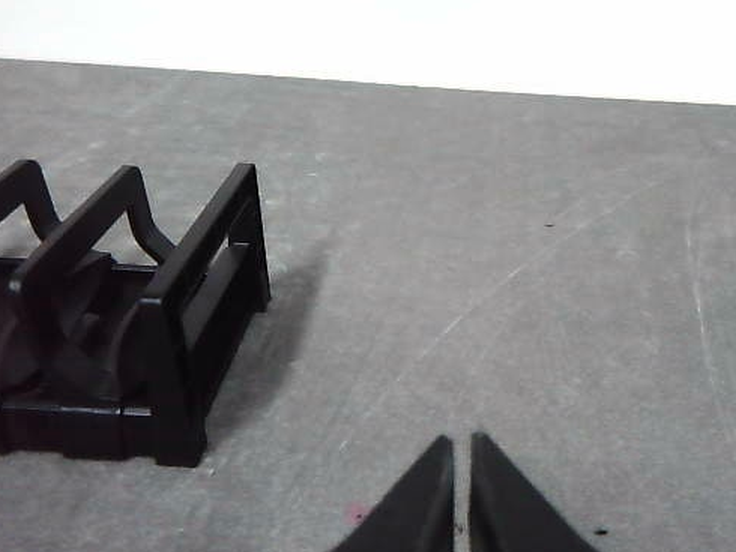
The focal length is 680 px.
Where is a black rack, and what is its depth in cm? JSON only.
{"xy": [98, 356], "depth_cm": 27.7}
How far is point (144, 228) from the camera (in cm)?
32.3
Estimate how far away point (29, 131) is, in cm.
52.8
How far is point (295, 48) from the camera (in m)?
0.679
